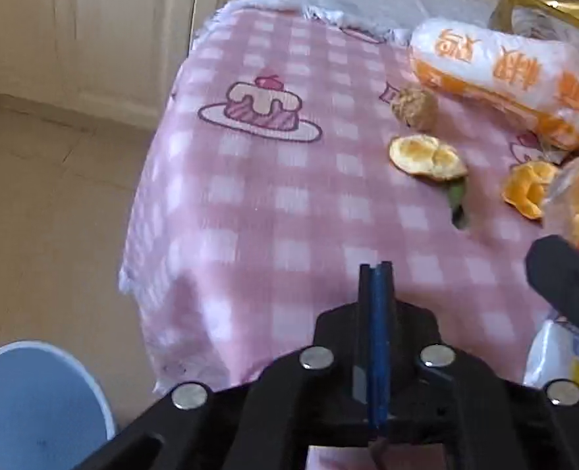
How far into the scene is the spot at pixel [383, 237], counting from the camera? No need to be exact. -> 6 inches or so.
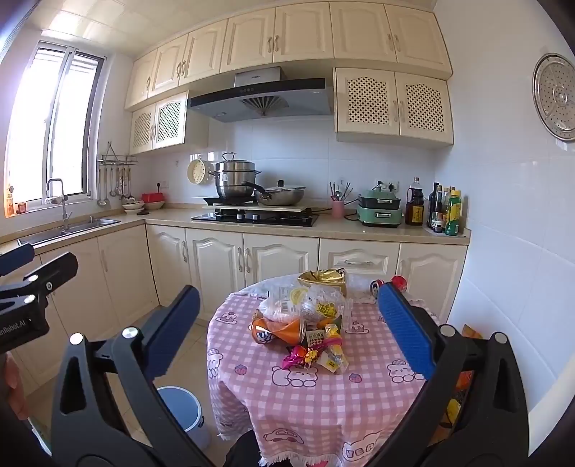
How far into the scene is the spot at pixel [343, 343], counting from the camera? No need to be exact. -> 16 inches or so.
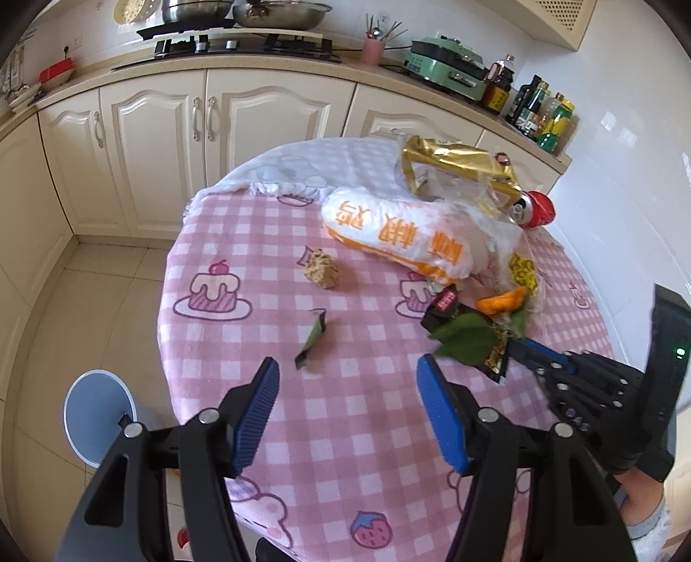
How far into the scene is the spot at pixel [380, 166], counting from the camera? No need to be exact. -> 14 inches or so.
